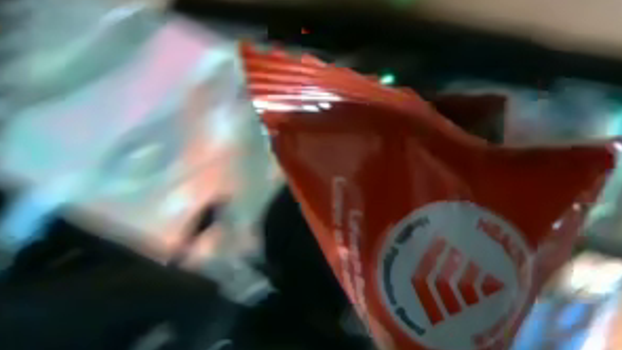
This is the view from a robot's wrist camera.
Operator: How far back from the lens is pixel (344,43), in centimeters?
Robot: About 41.0 centimeters.
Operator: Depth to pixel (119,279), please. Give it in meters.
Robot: About 0.221 meters.
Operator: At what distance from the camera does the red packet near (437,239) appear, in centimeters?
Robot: About 6.9 centimeters.
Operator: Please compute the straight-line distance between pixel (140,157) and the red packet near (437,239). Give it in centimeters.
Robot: About 106.5 centimeters.
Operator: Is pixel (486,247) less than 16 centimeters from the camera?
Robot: Yep.
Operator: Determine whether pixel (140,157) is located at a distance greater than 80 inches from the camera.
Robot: Nope.
